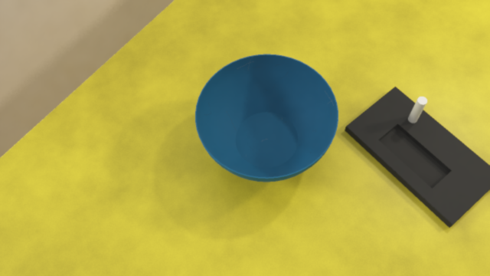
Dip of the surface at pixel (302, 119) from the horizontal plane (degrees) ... 45
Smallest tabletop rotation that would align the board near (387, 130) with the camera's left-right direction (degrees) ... 50
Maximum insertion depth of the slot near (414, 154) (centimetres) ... 0.6
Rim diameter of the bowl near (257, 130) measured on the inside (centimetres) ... 12.0
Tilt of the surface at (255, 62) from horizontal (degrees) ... 78
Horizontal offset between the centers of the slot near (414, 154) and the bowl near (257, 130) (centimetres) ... 13.6
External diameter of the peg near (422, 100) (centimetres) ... 0.8
